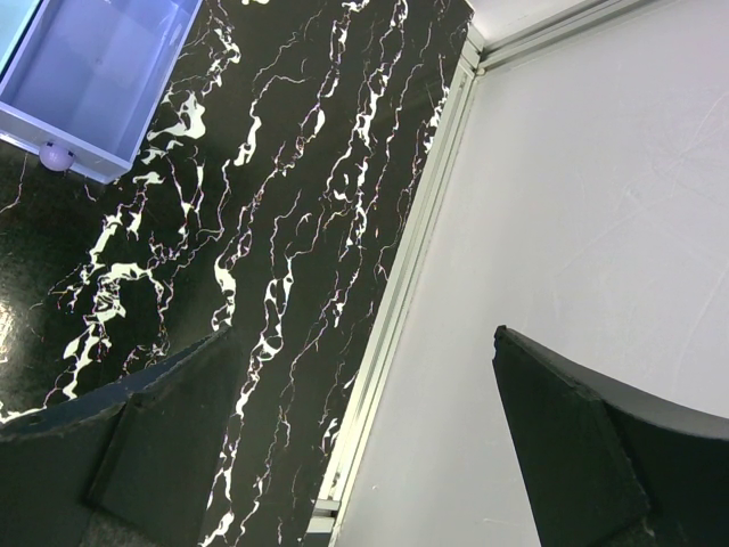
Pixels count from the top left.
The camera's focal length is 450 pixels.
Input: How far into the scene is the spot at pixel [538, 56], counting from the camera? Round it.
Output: Roughly 60 cm from the viewpoint.
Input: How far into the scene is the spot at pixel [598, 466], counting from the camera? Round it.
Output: Roughly 8 cm from the viewpoint.
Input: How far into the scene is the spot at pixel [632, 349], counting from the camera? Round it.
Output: Roughly 38 cm from the viewpoint.
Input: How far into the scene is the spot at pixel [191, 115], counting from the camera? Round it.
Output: Roughly 38 cm from the viewpoint.
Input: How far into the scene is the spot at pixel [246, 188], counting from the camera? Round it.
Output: Roughly 41 cm from the viewpoint.
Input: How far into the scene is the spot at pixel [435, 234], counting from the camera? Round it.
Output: Roughly 62 cm from the viewpoint.
